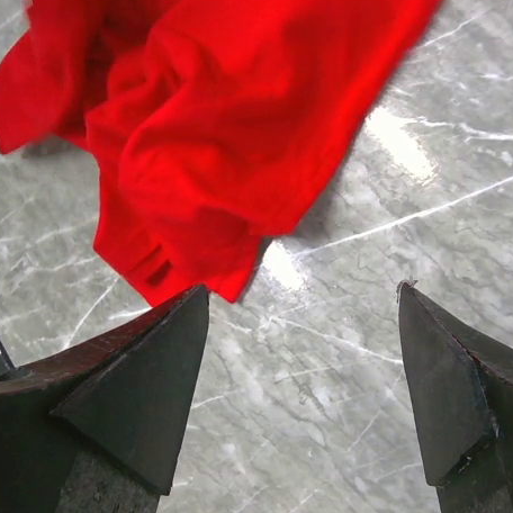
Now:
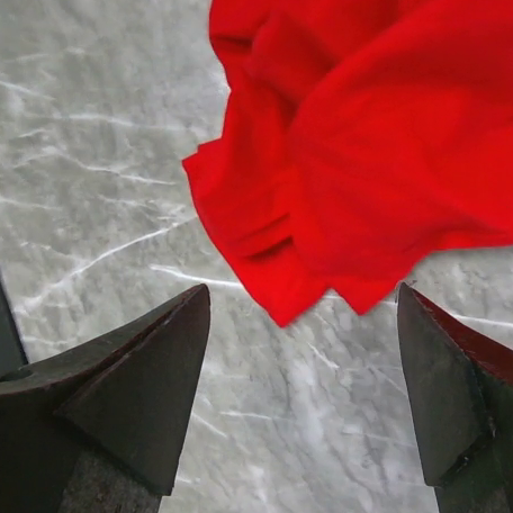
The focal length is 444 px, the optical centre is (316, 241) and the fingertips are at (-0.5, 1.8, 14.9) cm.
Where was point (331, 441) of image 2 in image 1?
[270, 393]
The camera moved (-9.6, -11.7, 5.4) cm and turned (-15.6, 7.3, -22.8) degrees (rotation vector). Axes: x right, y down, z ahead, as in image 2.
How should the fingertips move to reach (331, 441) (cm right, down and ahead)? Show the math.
Match in image 1: (270, 393)
Lens distortion: small
Corrected for the turn = (270, 393) rotated by (15.6, -7.3, 22.8) degrees = (185, 232)
Disparity in y = 232 - 441 = -209 px
Pixels from centre = 232 - 241 = -9 px
Depth = (focal length * move down - pixels from centre * move ahead) / disparity = (444 * (-11.7) - (-9) * 5.4) / (-209) = (-5194.8 - (-48.6)) / (-209) = -5146.2 / (-209) = 24.6 cm
Right of the camera = (x - centre x) * depth / focal length = (331 - 316) * 24.6 / 444 = 0.8 cm
Down from the camera = (y - centre y) * depth / focal length = (441 - 241) * 24.6 / 444 = 11.1 cm
Offset = (right, down, depth) - fingertips = (0.8, 11.1, 24.6) - (-0.5, 1.8, 14.9) = (1.3, 9.3, 9.7) cm
Between the fingers? no
